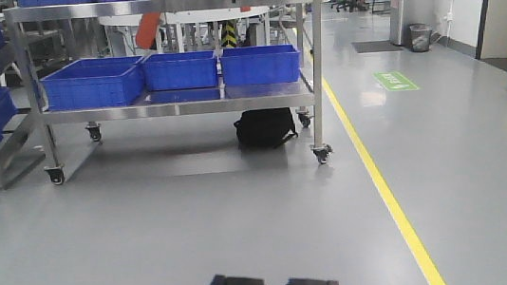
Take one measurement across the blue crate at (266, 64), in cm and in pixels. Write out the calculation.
True span ≈ 42.5 cm
Edges: (223, 67), (298, 62)
Span in the image = √((298 - 223)² + (67 - 62)²) = 75 px
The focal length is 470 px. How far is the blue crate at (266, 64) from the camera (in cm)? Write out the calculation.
Depth = focal length · true span / span in the image = 470 · 42.5 / 75 = 266.3 cm
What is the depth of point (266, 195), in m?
2.218
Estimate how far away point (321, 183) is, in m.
2.300
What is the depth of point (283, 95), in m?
2.348
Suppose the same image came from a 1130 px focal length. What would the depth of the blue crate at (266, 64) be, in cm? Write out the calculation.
Depth = focal length · true span / span in the image = 1130 · 42.5 / 75 = 640.3 cm
